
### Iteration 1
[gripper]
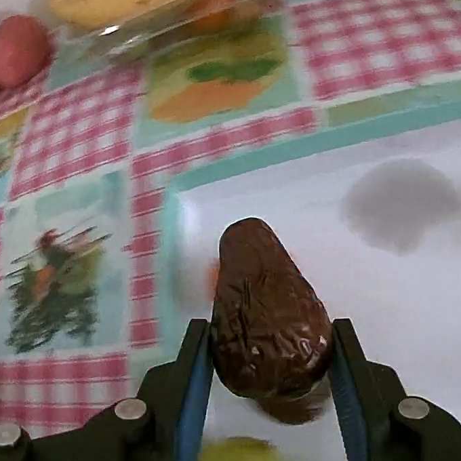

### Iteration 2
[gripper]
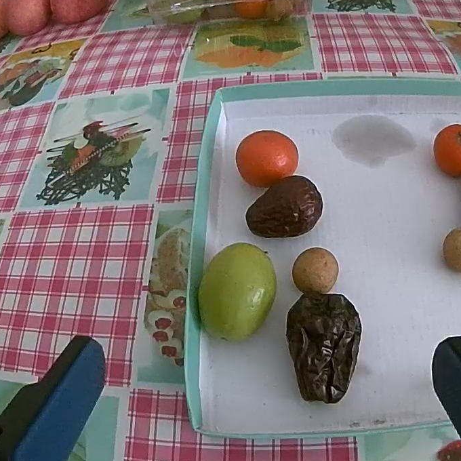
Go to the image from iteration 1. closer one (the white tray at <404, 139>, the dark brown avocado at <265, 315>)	The dark brown avocado
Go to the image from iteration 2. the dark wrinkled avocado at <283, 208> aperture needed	4.5 centimetres
